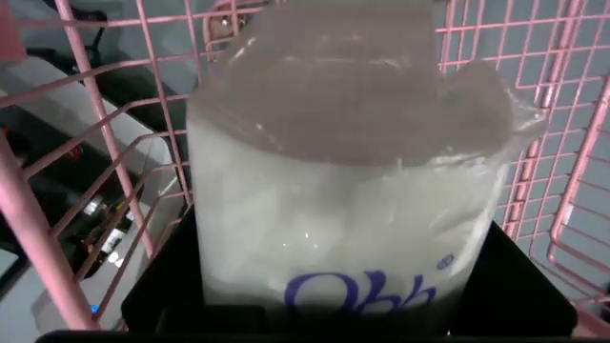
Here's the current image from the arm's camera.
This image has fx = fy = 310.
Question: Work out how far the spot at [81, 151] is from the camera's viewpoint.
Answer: 56.9 cm

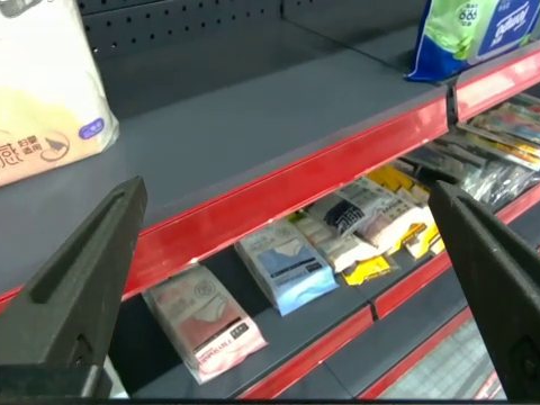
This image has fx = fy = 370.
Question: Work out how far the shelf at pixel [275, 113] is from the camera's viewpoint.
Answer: 36.0 cm

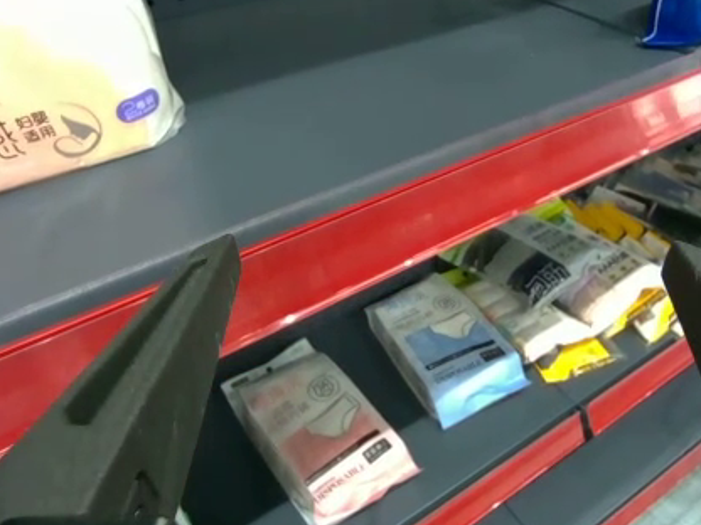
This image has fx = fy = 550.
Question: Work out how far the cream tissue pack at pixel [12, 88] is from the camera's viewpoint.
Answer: 27.4 cm

